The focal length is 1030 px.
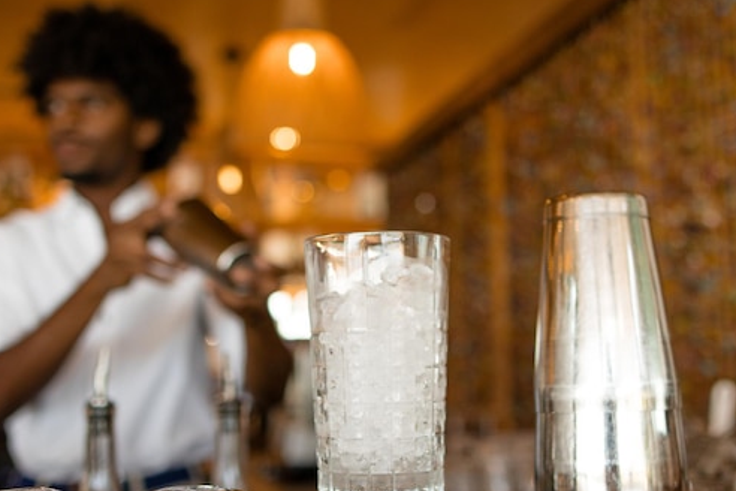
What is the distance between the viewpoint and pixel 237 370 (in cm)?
194

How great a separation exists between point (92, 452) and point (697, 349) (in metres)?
1.98

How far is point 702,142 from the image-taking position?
2.67 m

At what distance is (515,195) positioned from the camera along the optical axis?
13.5ft

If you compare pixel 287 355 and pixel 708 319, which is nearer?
pixel 287 355

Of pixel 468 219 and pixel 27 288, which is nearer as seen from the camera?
pixel 27 288

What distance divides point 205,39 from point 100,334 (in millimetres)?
3550

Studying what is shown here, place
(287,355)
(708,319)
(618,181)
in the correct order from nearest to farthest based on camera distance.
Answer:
(287,355) → (708,319) → (618,181)

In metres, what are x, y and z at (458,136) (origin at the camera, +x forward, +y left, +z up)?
(4.92, -0.43, 0.52)

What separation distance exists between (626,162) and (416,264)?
2.53 m

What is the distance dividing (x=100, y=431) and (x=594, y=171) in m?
2.52

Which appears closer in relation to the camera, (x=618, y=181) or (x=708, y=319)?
(x=708, y=319)

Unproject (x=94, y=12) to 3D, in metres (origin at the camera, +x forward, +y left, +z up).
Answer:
(2.22, 0.59, 0.50)

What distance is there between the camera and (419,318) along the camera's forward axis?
27.8 inches

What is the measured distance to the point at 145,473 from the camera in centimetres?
186

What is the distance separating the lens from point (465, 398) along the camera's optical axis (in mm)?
4680

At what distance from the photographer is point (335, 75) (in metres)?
3.03

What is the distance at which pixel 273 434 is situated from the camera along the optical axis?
4074 millimetres

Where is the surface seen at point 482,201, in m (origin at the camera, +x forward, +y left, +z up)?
(4.51, -0.50, 0.19)

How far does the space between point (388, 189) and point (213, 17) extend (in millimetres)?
1772

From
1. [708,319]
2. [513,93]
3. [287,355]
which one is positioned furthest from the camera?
[513,93]

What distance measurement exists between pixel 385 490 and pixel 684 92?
2318mm

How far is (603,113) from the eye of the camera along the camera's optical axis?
328 cm
